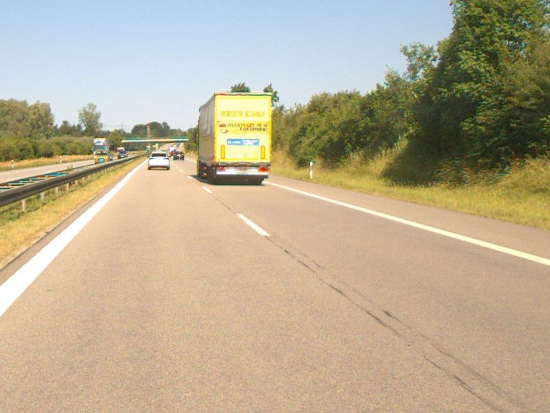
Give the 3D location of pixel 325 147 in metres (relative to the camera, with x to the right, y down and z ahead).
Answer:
(3.64, -4.12, 69.72)

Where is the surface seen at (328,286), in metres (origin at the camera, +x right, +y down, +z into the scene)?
(0.60, 0.87, 11.00)

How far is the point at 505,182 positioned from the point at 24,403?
28.9 m

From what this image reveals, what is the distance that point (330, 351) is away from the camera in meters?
7.31

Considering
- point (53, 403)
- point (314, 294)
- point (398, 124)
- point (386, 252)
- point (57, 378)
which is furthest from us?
point (398, 124)

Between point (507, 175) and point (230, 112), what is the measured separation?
43.9ft

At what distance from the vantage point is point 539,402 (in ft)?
20.1

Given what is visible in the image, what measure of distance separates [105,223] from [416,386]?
13.6 metres

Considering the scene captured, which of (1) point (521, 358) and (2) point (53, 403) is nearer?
(2) point (53, 403)

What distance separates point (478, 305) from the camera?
986 centimetres

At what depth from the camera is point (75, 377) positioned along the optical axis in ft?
20.6

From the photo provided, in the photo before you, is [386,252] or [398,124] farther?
[398,124]

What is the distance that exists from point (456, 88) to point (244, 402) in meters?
32.2

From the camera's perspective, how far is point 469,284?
11357 millimetres

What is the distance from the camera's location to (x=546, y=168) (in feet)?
99.9

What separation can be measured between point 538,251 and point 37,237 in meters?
8.18

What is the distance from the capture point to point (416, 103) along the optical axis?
150ft

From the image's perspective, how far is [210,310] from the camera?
9.13 m

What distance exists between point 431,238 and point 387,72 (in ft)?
114

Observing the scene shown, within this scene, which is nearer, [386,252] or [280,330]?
[280,330]

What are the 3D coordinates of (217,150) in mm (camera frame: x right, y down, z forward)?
(-2519, -2316, 41263)

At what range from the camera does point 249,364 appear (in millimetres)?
6869

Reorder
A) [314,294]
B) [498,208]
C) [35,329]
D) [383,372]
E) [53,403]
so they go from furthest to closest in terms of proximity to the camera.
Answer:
[498,208] > [314,294] > [35,329] > [383,372] > [53,403]
